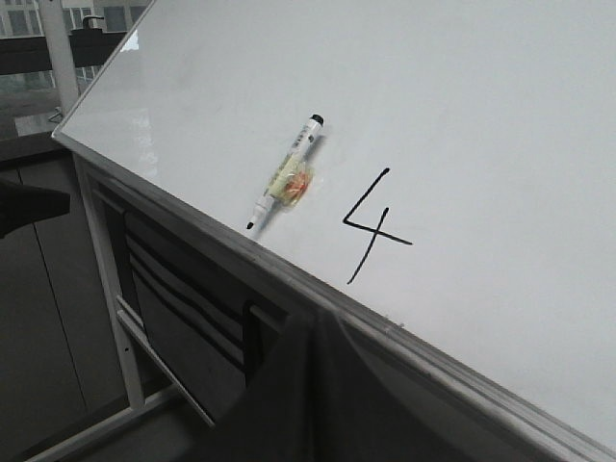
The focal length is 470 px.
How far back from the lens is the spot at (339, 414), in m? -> 0.072 m
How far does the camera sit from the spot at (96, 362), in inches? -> 46.5 in
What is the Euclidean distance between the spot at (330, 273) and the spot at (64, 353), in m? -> 0.975 m
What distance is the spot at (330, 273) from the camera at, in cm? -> 39.3 cm
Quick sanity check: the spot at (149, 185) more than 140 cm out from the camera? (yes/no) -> no
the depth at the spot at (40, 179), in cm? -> 94.7 cm
